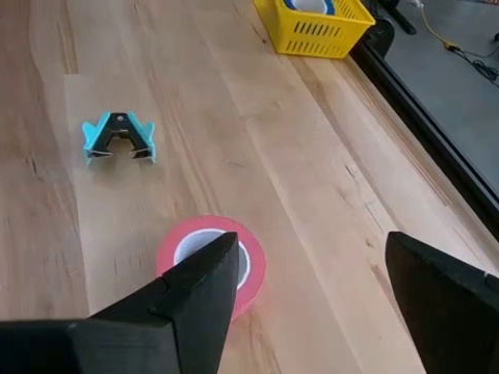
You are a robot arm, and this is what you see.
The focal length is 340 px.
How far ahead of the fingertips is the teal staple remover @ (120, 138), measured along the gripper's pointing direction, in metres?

Something like 0.147 metres.

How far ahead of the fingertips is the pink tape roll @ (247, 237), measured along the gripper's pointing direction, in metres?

Something like 0.092 metres.

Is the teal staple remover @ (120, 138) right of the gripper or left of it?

Going by the photo, left.

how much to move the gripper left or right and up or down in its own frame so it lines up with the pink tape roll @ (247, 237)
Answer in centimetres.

It's 3.5 centimetres left and 4.9 centimetres down in the gripper's frame.

